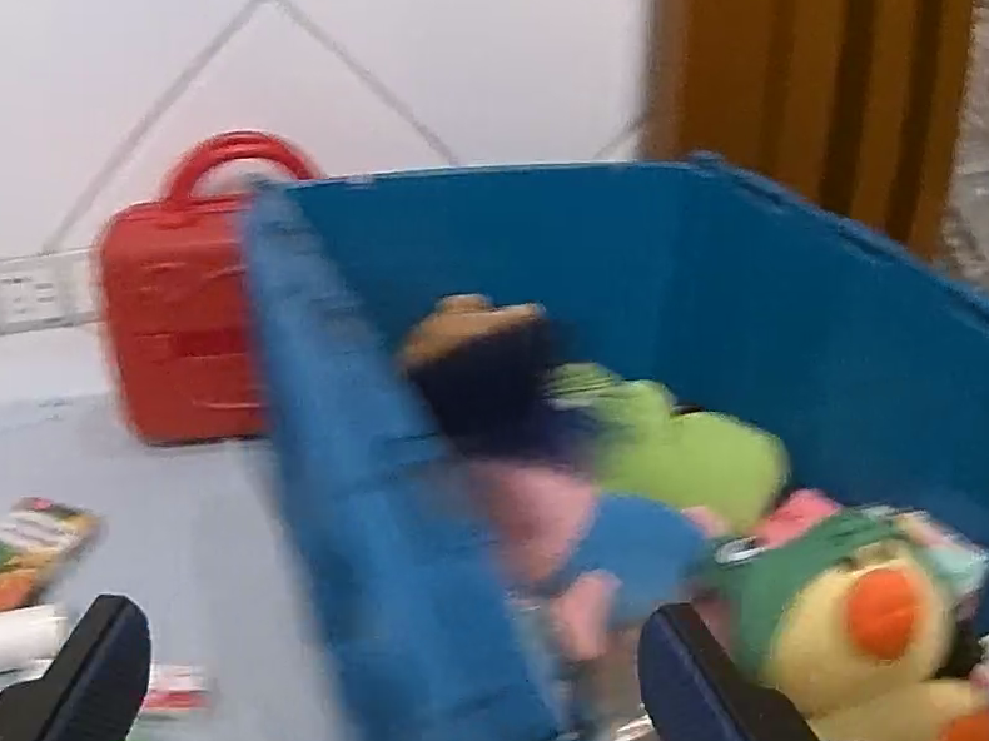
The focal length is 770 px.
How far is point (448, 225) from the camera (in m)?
0.583
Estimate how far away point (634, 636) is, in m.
0.383
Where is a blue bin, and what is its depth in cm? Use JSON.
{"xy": [391, 561], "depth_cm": 21.0}
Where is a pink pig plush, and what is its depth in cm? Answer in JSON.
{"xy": [541, 511], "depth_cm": 41.7}
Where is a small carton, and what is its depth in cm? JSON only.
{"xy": [21, 548], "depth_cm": 59.3}
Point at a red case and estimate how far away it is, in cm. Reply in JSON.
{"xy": [184, 323], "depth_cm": 67.5}
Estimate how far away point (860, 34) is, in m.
0.686
